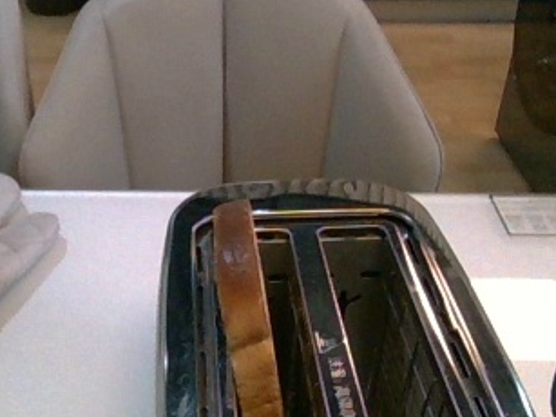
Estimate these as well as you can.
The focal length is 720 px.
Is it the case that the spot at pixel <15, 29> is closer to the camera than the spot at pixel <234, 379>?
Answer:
no
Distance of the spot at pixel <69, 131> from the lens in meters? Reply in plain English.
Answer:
The distance from the camera to the spot at pixel <69, 131> comes out to 0.819 metres.
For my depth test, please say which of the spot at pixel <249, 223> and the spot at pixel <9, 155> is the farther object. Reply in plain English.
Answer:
As for the spot at pixel <249, 223> and the spot at pixel <9, 155>, the farther away is the spot at pixel <9, 155>.
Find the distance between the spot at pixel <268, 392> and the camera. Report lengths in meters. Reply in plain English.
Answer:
In camera coordinates, the spot at pixel <268, 392> has a depth of 0.303 metres.
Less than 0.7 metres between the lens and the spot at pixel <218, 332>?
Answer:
yes
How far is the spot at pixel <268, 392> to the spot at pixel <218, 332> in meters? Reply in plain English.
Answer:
From the spot at pixel <268, 392> to the spot at pixel <218, 332> it is 0.041 metres.
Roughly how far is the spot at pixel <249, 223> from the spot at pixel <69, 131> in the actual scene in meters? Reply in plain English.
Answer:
A straight line from the spot at pixel <249, 223> to the spot at pixel <69, 131> would be 0.545 metres long.
